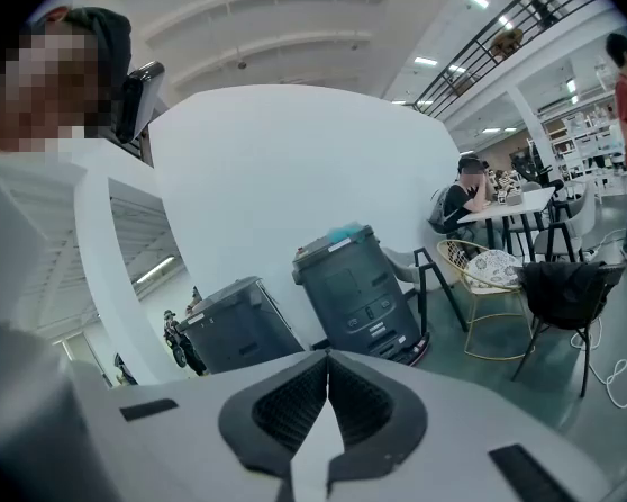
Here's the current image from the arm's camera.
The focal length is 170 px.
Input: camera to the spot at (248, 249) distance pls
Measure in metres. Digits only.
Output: 1.61
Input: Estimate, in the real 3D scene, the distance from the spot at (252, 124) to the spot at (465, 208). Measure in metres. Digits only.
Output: 2.34
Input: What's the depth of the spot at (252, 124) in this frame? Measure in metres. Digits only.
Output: 1.66
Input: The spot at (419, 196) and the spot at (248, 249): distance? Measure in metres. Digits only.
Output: 2.01
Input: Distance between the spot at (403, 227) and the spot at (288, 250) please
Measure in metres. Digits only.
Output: 1.29
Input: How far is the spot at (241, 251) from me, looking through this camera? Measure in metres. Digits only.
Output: 1.61
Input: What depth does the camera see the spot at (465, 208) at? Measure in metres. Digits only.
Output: 1.18
